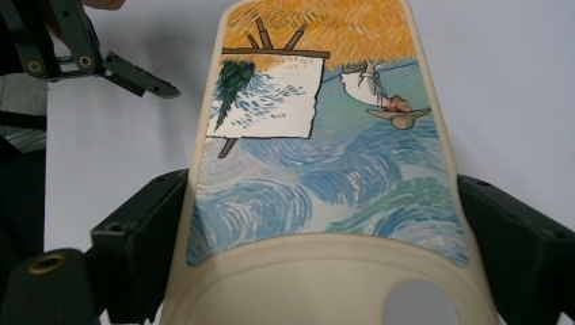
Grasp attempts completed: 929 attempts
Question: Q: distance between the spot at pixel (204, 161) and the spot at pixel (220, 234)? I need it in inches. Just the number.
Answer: 1.0

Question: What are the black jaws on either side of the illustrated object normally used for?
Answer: They are normally used for gripping and holding objects.

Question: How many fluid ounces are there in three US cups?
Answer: 24 US fluid ounces

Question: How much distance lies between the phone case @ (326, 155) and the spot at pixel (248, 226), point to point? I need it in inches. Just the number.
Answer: 1.3

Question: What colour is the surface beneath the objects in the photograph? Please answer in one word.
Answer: White

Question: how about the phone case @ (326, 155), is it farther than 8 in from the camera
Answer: no

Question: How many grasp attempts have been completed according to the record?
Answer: 929 attempts

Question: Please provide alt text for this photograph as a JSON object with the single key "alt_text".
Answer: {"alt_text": "A cream-edged object with a painterly illustration of an easel and a figure in a hat, seen upside down between black gripper jaws."}

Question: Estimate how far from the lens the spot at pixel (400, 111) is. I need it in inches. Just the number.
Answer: 3.9

